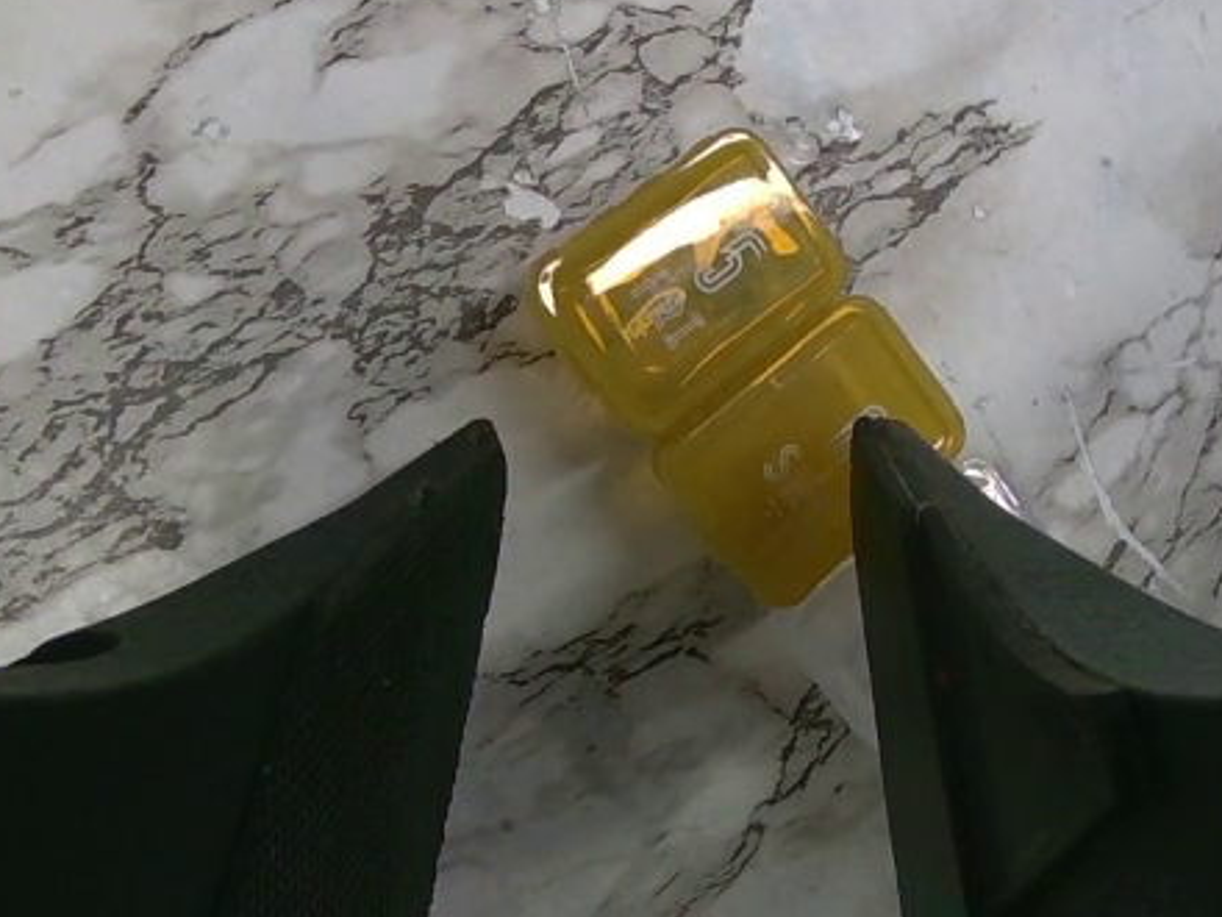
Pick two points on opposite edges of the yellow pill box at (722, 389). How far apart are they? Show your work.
True span ≈ 3.4 cm
Edge pixels: (656, 441), (842, 299)
Span in the image = √((842 - 656)² + (441 - 299)²) = 234 px
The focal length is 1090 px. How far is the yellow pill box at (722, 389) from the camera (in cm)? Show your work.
Distance from the camera = focal length × true span / span in the image = 1090 × 3.4 / 234 = 15.8 cm
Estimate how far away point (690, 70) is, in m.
0.178
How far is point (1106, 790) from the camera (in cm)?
5.2
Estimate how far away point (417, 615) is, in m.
0.103
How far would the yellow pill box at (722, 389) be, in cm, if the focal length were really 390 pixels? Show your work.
Distance from the camera = focal length × true span / span in the image = 390 × 3.4 / 234 = 5.7 cm
